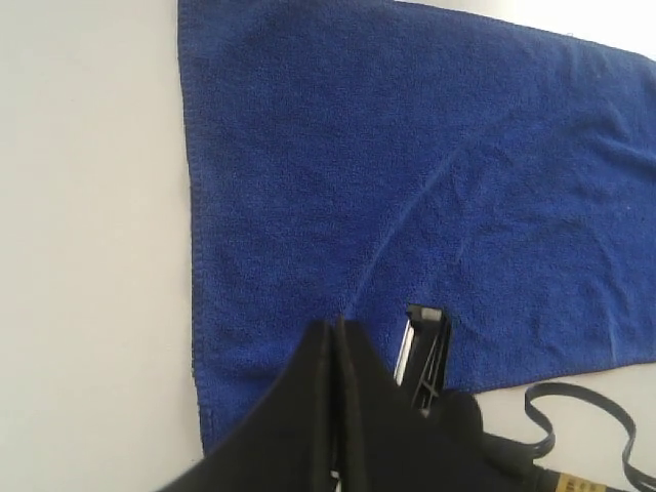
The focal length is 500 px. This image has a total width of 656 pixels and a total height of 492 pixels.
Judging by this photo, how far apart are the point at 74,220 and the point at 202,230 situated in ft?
0.198

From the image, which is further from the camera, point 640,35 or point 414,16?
point 640,35

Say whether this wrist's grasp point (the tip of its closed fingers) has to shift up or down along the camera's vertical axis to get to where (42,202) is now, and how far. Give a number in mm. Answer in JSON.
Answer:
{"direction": "up", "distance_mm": 42}

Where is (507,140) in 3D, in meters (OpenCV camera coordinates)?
(0.135, -0.061, 0.376)

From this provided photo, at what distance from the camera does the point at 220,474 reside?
0.203 ft

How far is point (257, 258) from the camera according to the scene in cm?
27.5

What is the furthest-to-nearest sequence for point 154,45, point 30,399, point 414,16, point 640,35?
point 640,35 > point 414,16 > point 154,45 > point 30,399

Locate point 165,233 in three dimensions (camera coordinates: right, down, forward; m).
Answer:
(-0.084, 0.005, 0.263)

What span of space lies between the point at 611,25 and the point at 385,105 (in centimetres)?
30.5

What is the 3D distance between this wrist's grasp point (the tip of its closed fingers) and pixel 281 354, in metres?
0.154

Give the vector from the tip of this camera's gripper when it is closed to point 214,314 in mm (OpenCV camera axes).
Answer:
(-59, 15, 139)

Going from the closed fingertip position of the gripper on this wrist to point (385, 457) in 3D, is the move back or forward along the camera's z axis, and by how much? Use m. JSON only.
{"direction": "back", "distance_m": 0.053}

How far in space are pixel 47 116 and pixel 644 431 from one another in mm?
445

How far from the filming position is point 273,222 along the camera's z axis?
0.285 meters

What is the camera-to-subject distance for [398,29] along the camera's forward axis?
0.358 metres

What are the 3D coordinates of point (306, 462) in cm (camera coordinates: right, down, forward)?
(-0.2, 3.0, 6.4)

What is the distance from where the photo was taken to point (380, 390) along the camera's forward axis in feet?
0.279

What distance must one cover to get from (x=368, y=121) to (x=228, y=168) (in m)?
0.101

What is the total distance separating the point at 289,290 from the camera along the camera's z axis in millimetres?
278

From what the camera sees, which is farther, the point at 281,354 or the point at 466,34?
the point at 466,34

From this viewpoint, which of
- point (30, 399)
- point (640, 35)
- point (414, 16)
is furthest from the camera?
point (640, 35)

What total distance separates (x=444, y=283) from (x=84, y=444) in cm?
21.6

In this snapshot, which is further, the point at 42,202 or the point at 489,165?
the point at 489,165

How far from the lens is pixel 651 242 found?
0.425 metres

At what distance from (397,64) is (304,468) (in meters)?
0.322

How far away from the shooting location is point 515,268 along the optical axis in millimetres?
352

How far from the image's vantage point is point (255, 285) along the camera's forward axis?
271 millimetres
